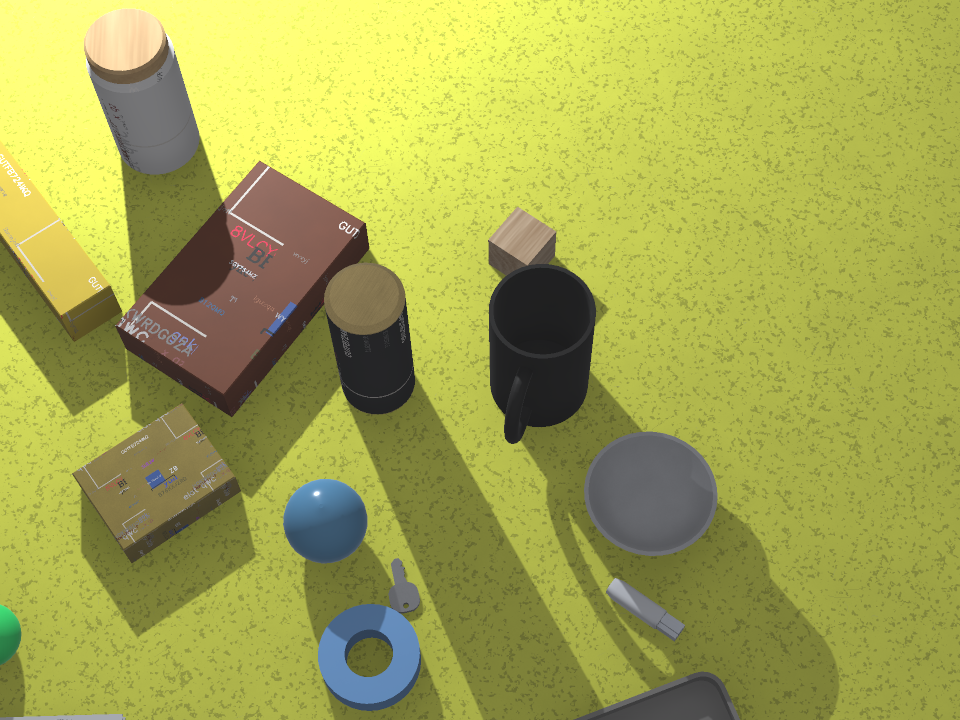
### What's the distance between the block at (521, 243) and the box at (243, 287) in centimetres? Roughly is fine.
My estimate is 20 cm.

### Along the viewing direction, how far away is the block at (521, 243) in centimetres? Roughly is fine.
I'd say 116 cm.

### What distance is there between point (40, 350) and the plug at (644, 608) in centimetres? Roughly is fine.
Estimated: 48 cm.

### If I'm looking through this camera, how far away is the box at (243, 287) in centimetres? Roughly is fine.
It's 114 cm away.

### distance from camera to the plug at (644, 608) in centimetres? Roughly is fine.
The plug at (644, 608) sits about 106 cm away.

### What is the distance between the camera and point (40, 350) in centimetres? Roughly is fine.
Somewhere near 117 cm.

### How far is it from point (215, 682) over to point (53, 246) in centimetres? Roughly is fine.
Around 34 cm.

